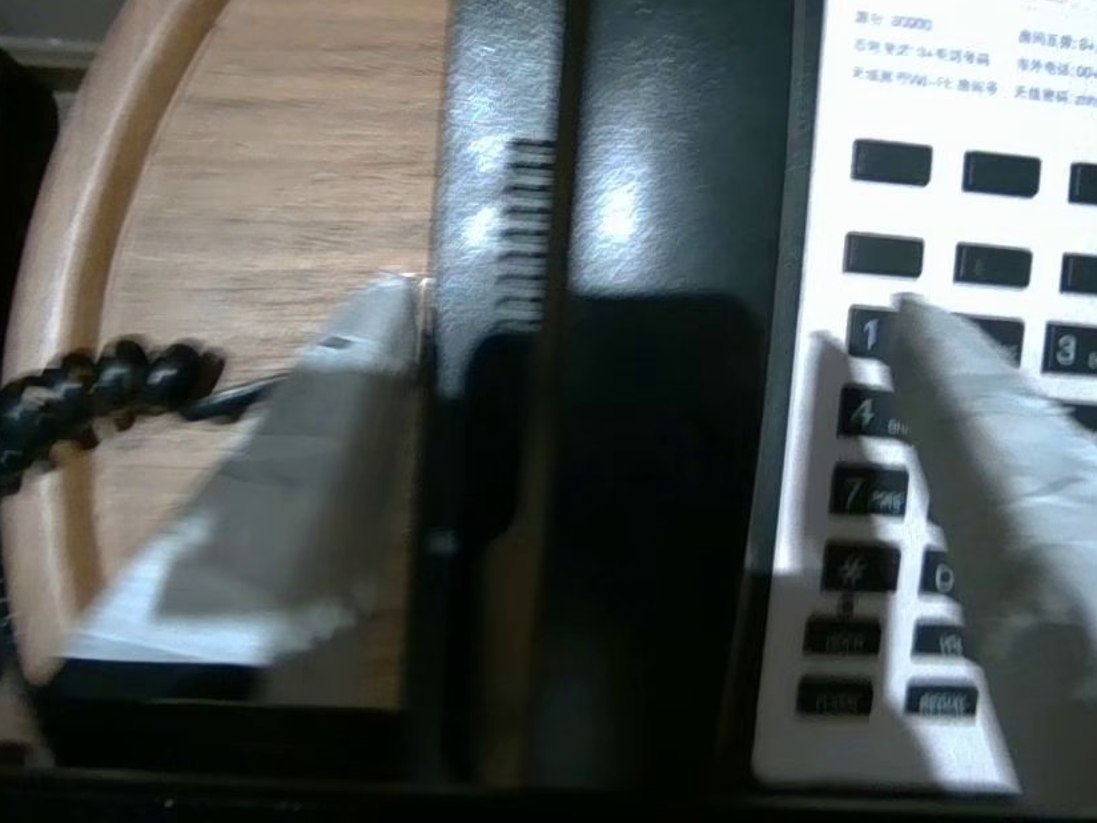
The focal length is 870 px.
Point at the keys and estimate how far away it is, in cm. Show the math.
Location: (997, 265)
Edges: (956, 262), (1029, 269)
Size in pixels = sqrt((1029 - 956)^2 + (269 - 262)^2) = 73 px
Real size ≈ 1.6 cm
Distance from the camera = focal length * real size / size in pixels = 870 * 1.6 / 73 = 19.1 cm
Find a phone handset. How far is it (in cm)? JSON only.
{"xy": [638, 265], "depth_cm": 16.2}
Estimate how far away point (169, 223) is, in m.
0.20
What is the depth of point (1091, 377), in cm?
18.1
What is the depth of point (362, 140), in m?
0.21
